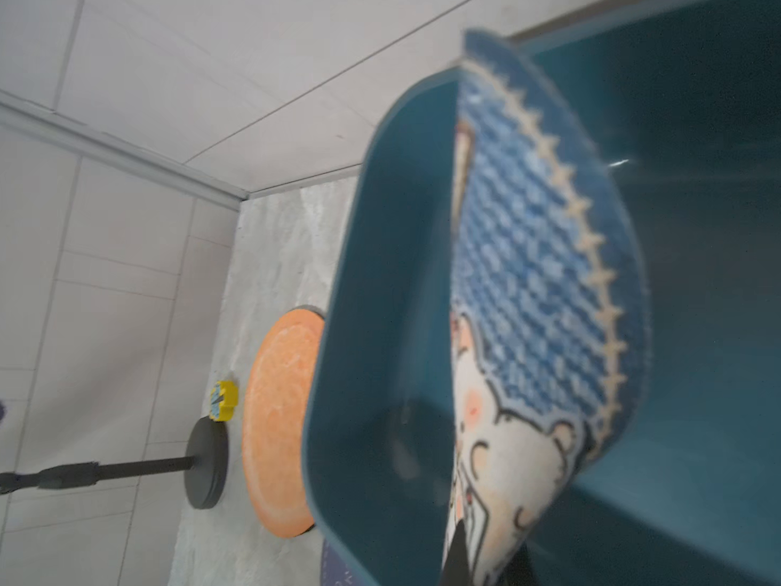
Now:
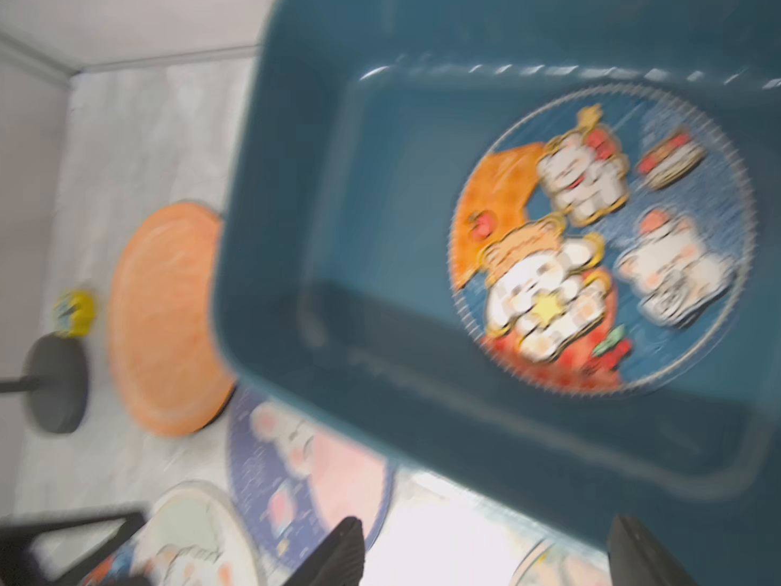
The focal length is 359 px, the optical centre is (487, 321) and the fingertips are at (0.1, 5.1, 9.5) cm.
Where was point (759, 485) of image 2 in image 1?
out of view
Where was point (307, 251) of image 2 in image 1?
[396, 366]
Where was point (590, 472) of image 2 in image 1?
out of view
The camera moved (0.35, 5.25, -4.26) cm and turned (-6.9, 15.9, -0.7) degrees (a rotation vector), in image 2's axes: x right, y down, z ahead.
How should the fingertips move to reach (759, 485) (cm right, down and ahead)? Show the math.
Match in image 1: out of view, so can't triangulate
Depth by eye ≈ 18.0 cm
Right of the camera ≈ 13.7 cm
Down from the camera ≈ 7.7 cm
From the fingertips = (right, down, depth) − fingertips = (13.7, 7.7, 18.0) − (0.1, 5.1, 9.5) = (13.6, 2.6, 8.5) cm
Is that point where the fingertips would close? no
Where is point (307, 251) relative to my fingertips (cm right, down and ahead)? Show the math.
Match in image 1: (396, 366)
Lens distortion: small, but non-square pixels can throw off triangulation
Depth by eye ≈ 28.7 cm
Right of the camera ≈ -14.4 cm
Down from the camera ≈ -5.2 cm
From the fingertips = (right, down, depth) − fingertips = (-14.4, -5.2, 28.7) − (0.1, 5.1, 9.5) = (-14.5, -10.3, 19.2) cm
Is that point where the fingertips would close? no
